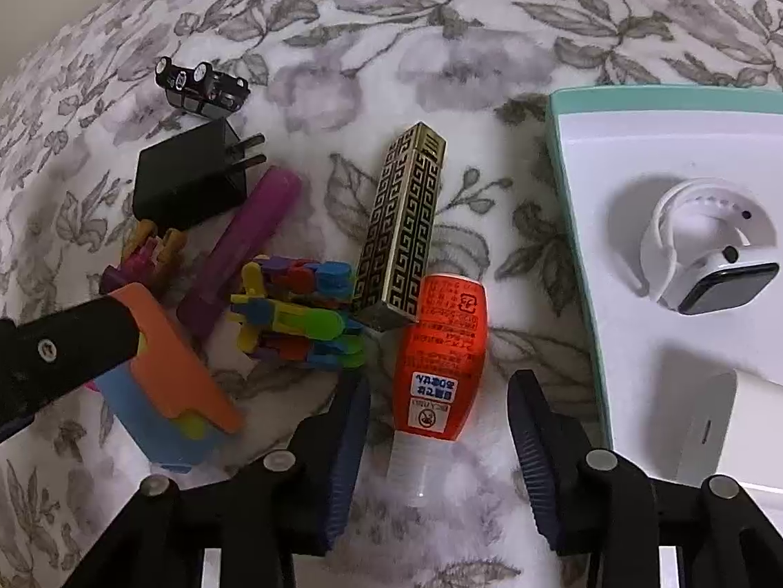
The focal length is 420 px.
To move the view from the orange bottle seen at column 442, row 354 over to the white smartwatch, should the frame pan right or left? Right.
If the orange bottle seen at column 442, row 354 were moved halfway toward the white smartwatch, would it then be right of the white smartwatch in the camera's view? No.
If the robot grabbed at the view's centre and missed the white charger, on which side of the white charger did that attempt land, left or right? Left.
